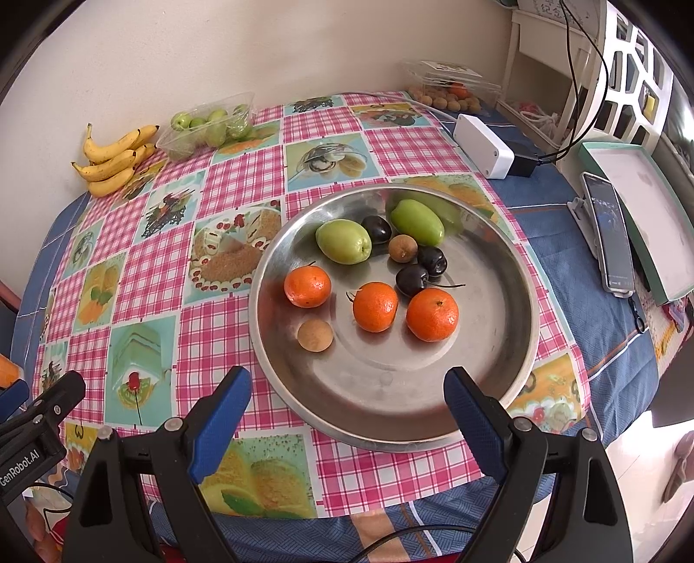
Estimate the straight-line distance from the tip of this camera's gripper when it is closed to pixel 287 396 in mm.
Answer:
56

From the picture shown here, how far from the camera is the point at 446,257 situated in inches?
9.27

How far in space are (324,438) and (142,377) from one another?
19.0 cm

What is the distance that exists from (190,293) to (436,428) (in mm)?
253

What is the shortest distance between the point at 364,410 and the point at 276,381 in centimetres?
6.6

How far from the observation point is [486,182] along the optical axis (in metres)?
0.28

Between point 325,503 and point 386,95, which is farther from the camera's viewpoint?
point 386,95

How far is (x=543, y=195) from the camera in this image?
0.902 ft

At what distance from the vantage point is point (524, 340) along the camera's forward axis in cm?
16.9

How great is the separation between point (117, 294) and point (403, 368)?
0.35 metres

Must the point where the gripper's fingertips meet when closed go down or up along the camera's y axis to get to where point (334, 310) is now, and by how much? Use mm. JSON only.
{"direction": "up", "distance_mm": 25}

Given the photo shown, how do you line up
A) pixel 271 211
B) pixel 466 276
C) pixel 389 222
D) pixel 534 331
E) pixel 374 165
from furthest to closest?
pixel 374 165
pixel 271 211
pixel 389 222
pixel 466 276
pixel 534 331

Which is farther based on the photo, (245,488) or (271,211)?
(271,211)

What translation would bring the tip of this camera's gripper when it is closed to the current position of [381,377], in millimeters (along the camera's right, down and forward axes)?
(26, 24, 64)

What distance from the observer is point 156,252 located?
10.69 inches

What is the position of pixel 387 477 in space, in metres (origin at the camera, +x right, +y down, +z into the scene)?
(0.030, 0.126, 0.154)

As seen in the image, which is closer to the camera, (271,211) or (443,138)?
(271,211)

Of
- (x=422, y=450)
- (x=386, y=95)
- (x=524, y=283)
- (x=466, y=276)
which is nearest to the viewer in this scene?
(x=422, y=450)

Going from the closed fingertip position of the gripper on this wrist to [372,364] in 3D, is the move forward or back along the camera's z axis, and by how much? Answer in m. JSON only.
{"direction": "forward", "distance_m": 0.069}

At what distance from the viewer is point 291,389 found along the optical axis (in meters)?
0.17

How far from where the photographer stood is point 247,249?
0.26 metres

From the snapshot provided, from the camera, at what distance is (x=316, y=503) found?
146 millimetres

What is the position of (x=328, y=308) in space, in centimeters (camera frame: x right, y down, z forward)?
(-1.5, 0.9, 22.2)

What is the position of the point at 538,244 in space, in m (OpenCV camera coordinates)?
(0.218, -0.060, 0.237)

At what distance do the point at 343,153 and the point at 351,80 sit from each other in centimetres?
26.5

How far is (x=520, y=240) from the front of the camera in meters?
0.24

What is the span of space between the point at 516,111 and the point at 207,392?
2.392ft
